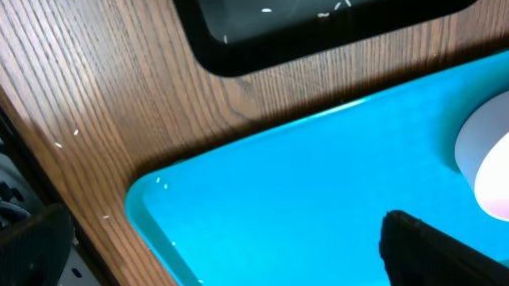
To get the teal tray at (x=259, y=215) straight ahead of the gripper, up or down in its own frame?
Down.

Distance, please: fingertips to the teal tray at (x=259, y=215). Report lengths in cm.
24.9 cm.

